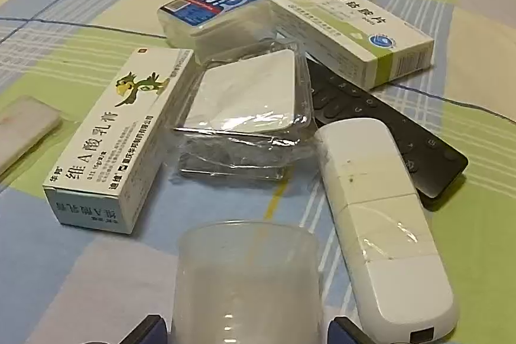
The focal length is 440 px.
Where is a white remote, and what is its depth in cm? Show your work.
Location: (383, 226)
Edges: (339, 244), (427, 220)
Size in pixels = √((427 − 339)² + (244 − 220)²) = 91 px
Physical size ≈ 3.8 cm
Distance = focal length × physical size / size in pixels = 440 × 3.8 / 91 = 18.4 cm
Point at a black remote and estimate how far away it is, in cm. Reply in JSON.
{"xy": [430, 158], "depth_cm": 21.0}
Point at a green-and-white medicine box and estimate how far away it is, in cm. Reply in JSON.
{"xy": [354, 31], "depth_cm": 27.1}
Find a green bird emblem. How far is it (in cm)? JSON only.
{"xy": [133, 86], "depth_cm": 22.7}
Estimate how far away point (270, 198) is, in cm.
20.9
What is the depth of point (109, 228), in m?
0.193
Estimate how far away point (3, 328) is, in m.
0.165
